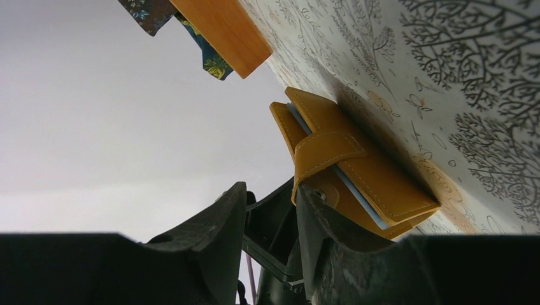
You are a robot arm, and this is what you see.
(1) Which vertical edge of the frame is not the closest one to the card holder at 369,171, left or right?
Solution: left
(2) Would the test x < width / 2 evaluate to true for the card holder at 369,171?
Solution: no
